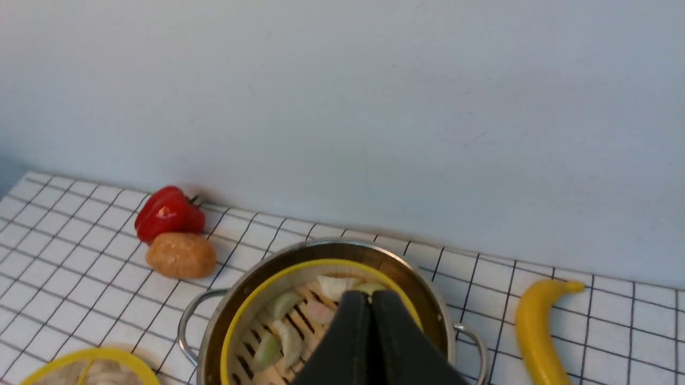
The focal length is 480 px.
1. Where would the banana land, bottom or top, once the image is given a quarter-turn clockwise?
Bottom
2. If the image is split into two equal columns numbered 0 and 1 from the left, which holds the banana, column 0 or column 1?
Column 1
